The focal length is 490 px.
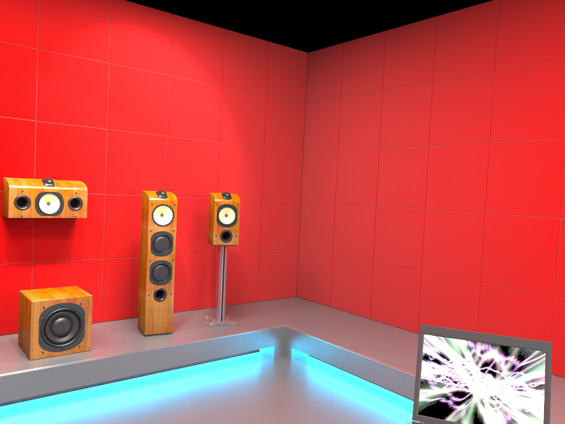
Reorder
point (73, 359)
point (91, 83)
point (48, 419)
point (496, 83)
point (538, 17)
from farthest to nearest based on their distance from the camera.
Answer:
point (91, 83)
point (496, 83)
point (538, 17)
point (73, 359)
point (48, 419)

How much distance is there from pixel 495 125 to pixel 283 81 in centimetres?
212

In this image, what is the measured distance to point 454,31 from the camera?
3684mm

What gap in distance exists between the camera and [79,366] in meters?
2.95

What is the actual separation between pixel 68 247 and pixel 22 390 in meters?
1.15

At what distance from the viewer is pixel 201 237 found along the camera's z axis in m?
4.33

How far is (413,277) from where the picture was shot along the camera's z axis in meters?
3.95

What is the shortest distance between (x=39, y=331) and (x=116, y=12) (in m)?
2.38

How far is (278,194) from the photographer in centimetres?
484

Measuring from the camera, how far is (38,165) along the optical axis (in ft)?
11.4

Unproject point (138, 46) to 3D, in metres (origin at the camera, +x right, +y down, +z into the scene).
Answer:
(-1.14, -1.31, 3.86)

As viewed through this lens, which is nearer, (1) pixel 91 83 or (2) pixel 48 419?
(2) pixel 48 419

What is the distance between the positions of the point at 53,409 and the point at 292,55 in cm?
365

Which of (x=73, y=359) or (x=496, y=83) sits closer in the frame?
(x=73, y=359)

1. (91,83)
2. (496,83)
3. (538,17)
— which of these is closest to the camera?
(538,17)

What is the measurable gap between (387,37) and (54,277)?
3288 mm

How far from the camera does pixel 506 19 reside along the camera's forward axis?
3.38 meters

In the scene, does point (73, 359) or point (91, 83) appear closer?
point (73, 359)

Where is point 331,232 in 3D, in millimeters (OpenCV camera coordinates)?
(472, 193, 4679)

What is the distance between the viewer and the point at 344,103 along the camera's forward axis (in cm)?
457

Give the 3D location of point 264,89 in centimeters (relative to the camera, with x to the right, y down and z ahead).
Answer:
(-18, -116, 465)

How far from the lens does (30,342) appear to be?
294 cm

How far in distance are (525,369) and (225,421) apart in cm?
197
